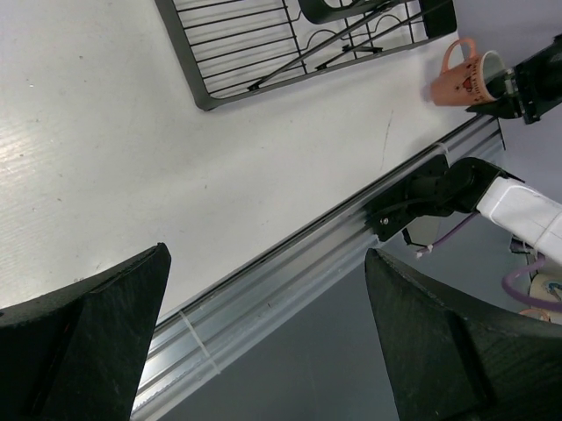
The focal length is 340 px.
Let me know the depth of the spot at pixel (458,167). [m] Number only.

0.469

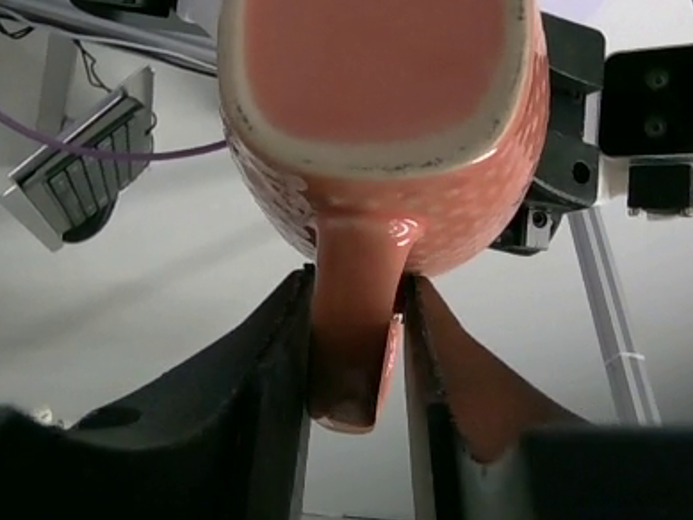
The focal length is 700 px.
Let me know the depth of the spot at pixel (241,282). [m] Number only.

1.362

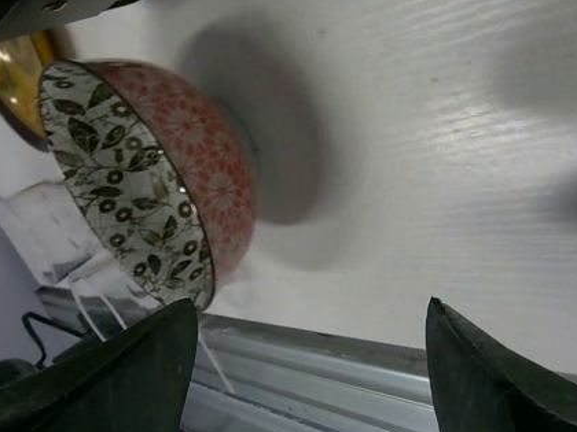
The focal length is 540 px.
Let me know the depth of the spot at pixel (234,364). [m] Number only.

0.397

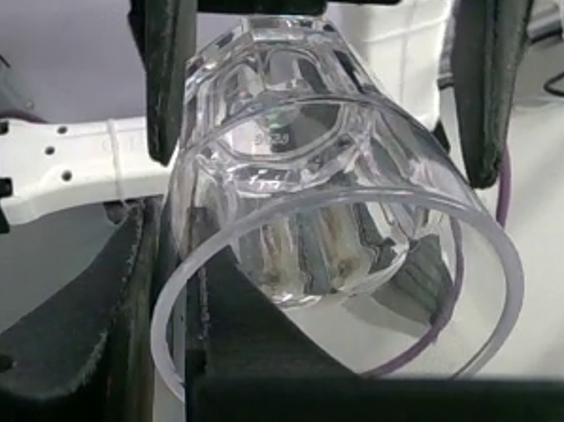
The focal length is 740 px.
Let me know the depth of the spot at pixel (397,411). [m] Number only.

0.034

